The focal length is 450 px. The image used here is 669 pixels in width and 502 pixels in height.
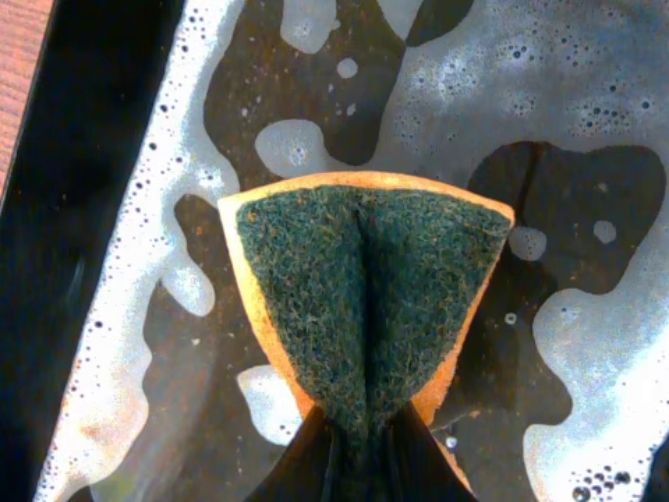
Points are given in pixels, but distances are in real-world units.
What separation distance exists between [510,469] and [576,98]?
0.350ft

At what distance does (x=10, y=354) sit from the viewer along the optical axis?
14.7cm

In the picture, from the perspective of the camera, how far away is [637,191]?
11.6cm

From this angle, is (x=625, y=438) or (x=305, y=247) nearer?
(x=305, y=247)

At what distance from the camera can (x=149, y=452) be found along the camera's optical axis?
0.153 m

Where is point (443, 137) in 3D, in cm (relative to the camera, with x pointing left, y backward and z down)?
(-3.1, -12.5, -3.2)

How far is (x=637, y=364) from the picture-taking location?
11.9 cm

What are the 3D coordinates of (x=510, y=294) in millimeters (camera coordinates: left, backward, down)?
(-50, -125, 12)

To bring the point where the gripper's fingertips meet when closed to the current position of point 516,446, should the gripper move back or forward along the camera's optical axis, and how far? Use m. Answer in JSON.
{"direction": "forward", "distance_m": 0.033}

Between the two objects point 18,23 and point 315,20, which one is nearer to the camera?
point 315,20

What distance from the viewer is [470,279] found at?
0.297 feet

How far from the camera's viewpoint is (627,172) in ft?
0.380

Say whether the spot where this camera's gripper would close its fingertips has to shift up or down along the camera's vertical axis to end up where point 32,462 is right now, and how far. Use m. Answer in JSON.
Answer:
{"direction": "down", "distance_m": 0.038}

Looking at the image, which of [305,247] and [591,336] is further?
[591,336]

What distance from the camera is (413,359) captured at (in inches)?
3.34

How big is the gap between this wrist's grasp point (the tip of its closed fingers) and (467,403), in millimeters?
50

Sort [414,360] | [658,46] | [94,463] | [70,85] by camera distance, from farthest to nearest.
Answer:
1. [94,463]
2. [70,85]
3. [658,46]
4. [414,360]

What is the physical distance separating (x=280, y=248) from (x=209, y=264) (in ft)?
0.197

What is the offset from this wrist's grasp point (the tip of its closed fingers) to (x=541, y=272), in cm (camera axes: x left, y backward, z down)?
(-5.3, -2.8, -2.8)

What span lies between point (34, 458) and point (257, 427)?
8.1 cm

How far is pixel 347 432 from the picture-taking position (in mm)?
80

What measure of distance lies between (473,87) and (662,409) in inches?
4.07

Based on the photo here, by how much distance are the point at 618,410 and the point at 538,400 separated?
0.071 feet

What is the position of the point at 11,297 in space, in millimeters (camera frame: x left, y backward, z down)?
(98, -142, 14)

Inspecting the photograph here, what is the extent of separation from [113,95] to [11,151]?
1.89 inches

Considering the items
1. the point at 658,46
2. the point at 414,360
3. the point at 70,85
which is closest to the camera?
the point at 414,360

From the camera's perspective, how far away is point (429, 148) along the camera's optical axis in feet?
0.414
